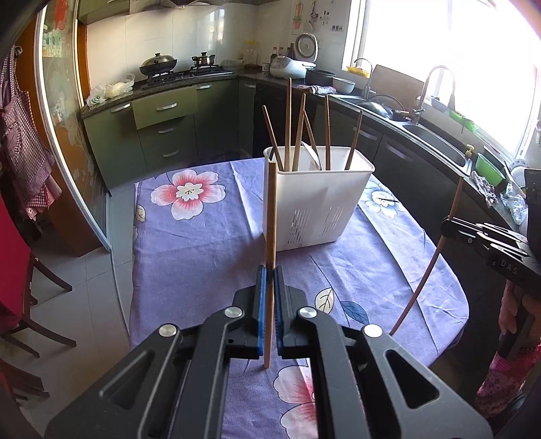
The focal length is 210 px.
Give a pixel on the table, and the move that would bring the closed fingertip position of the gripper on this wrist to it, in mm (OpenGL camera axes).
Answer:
(189,256), offset (-128, -22, -188)

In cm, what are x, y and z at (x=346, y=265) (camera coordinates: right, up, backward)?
(13.1, -7.4, -32.8)

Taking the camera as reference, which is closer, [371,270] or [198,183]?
[371,270]

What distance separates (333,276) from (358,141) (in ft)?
2.483

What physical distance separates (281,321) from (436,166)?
82.3 cm

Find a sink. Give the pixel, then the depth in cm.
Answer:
(432, 142), 81.5 cm

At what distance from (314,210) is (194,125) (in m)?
1.578

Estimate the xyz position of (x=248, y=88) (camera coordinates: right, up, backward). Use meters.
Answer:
(-0.159, 1.016, -1.354)

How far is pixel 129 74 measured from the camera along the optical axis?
1.147m

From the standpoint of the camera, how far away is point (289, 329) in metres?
0.074

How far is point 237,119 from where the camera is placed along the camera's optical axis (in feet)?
5.506

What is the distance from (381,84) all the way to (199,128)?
141.8cm

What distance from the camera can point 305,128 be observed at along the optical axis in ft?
3.564

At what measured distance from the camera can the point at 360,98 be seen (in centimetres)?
104.7

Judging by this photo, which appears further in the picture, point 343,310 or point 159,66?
point 159,66

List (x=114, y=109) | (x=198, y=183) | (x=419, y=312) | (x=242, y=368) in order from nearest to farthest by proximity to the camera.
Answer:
(x=242, y=368), (x=419, y=312), (x=198, y=183), (x=114, y=109)

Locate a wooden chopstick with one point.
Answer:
(270, 216)

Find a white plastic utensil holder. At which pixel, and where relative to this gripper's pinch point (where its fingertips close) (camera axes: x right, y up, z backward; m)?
[318, 199], offset (0.064, 0.063, -0.133)

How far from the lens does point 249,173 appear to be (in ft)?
1.592

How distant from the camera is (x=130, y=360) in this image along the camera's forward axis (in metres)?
0.048

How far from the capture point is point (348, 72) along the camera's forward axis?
3.864 feet
